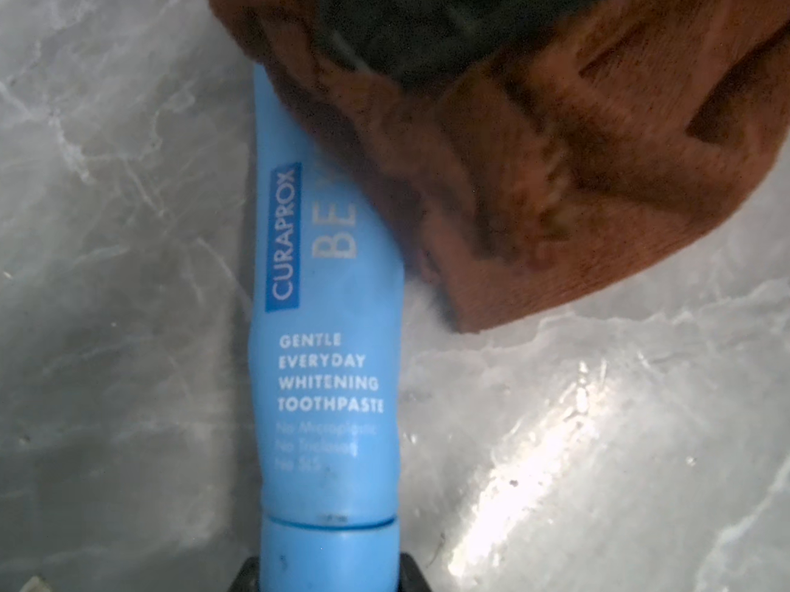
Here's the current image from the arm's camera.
1. left/right + up/down from the gripper's centerline to the blue toothpaste tube at (x=326, y=356)
Use mm.
2 mm to the left; 48 mm up.
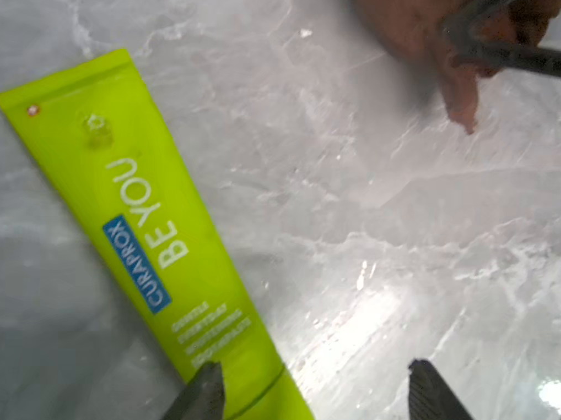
2. left/right + up/down from the gripper's centerline to the capped lime-green toothpaste tube
Use mm.
55 mm to the left; 12 mm up.
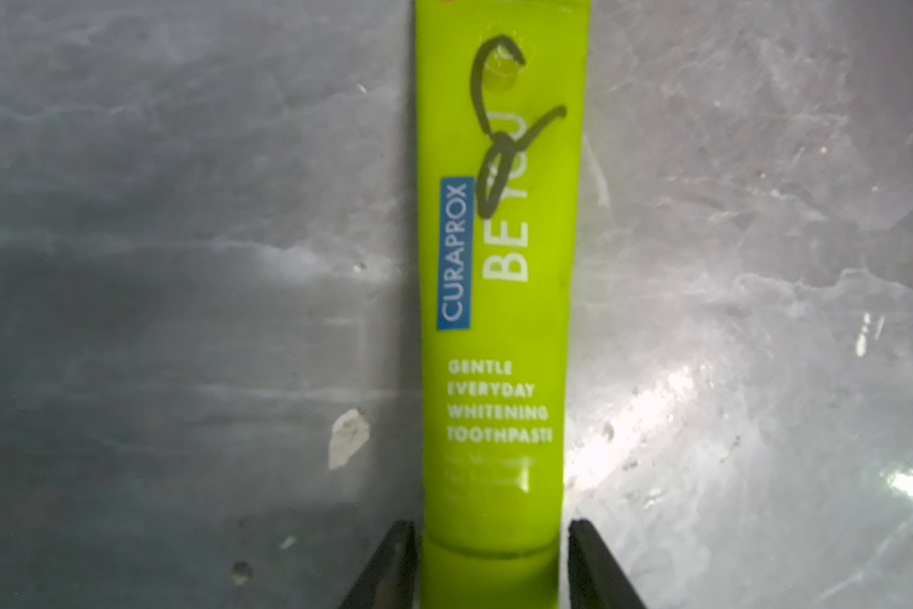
3. left/right + up/down from the gripper's centerline to the small white chip
Use mm.
36 mm to the left; 18 mm up.
